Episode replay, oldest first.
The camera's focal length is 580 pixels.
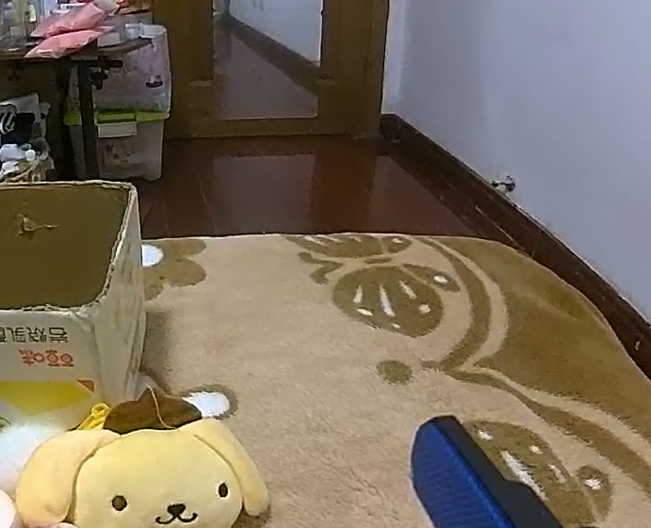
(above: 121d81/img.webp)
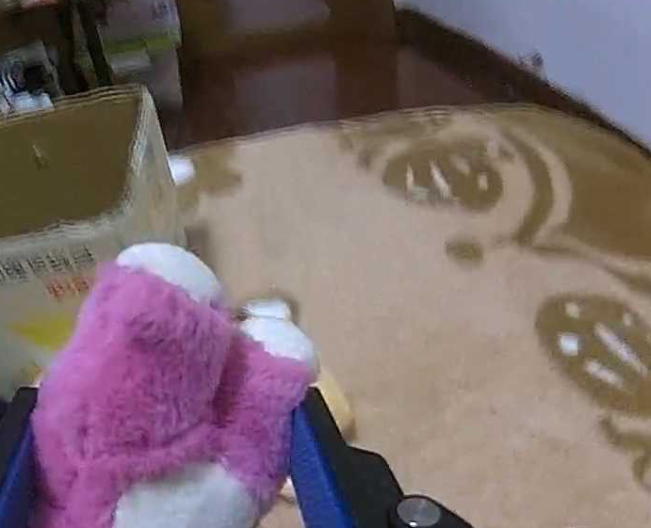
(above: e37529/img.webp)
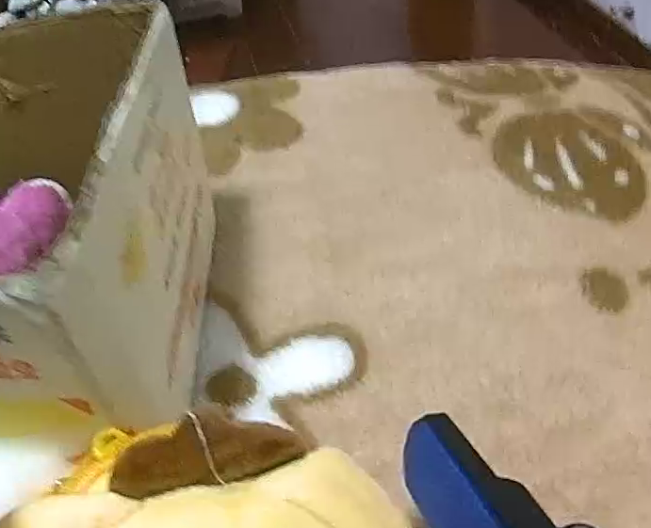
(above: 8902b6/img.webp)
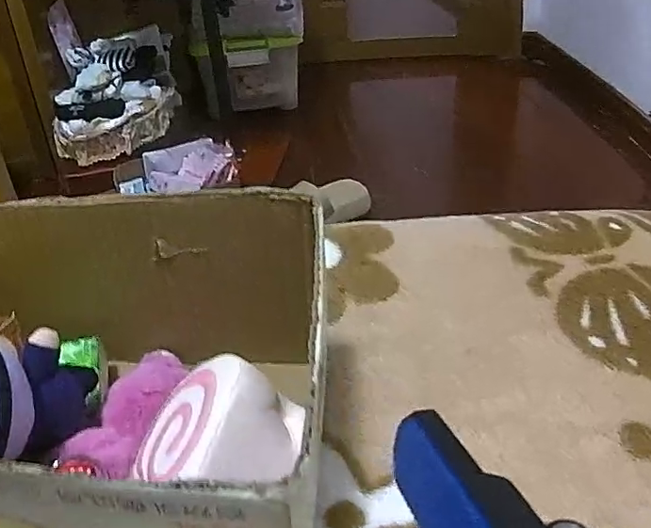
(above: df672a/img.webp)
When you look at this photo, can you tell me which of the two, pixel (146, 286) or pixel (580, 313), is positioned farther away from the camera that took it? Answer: Pixel (580, 313).
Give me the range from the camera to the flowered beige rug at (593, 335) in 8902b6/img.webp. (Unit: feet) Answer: About 0.7 ft.
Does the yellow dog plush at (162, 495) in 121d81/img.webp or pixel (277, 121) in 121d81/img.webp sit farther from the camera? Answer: Pixel (277, 121) in 121d81/img.webp.
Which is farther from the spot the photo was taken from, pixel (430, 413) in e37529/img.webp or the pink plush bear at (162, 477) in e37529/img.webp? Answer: Pixel (430, 413) in e37529/img.webp.
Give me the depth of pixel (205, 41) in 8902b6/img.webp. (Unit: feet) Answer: About 4.6 ft.
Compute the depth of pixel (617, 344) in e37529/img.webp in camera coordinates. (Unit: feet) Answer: About 0.9 ft.
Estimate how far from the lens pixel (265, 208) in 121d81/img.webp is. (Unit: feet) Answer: About 5.4 ft.
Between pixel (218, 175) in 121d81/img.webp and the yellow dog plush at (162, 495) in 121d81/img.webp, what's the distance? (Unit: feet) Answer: About 5.4 ft.
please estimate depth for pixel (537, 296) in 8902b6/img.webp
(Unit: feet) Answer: About 0.7 ft.
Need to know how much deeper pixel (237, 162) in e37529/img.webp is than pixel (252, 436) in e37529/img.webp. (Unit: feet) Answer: About 1.1 ft.
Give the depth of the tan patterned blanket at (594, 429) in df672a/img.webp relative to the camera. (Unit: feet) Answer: About 0.9 ft.
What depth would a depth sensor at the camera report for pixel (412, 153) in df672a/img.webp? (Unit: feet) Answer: About 4.7 ft.
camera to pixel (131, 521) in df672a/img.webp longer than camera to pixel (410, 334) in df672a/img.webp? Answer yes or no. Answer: No.
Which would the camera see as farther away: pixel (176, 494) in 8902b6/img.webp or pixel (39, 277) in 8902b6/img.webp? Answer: Pixel (176, 494) in 8902b6/img.webp.
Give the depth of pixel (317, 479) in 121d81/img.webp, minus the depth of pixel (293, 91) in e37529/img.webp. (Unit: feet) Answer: -4.6 ft.
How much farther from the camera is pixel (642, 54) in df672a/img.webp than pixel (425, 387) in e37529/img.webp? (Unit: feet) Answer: 3.5 ft.
